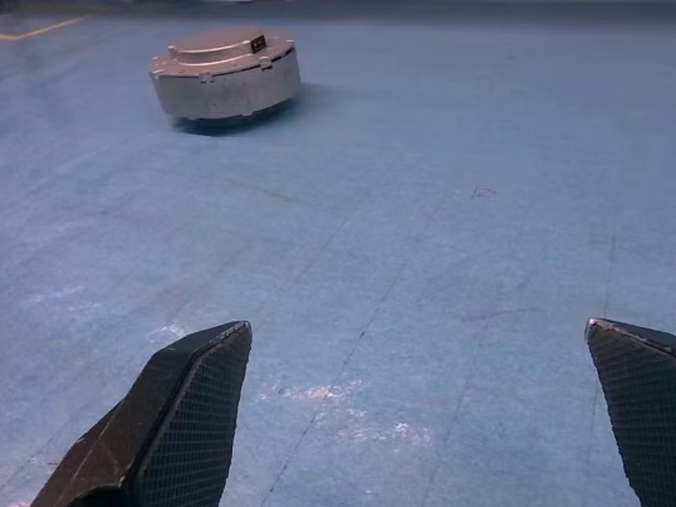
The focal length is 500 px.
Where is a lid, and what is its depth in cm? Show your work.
Position in the image: (223, 49)
Edge pixels: (151, 62), (291, 40)
Size in pixels = sqrt((291 - 151)**2 + (62 - 40)**2) = 142 px
Real size ~ 9.6 cm
Distance = focal length * real size / size in pixels = 500 * 9.6 / 142 = 33.8 cm
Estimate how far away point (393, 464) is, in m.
0.14
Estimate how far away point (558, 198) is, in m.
0.24
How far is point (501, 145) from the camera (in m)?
0.29
